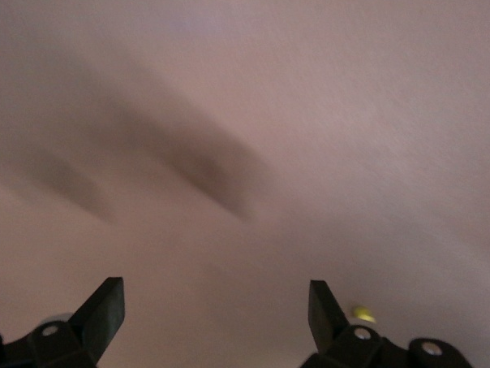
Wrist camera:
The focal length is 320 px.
Operator question: how far should I jog the arm left/right and up/down to center on the yellow letter seen at x=363, y=313? Roughly is fine.
Answer:
109 millimetres right, then 51 millimetres down
How far ahead of the fingertips, along the gripper's axis, is the yellow letter seen at x=363, y=313? Roughly is fine.
Answer:
74 millimetres
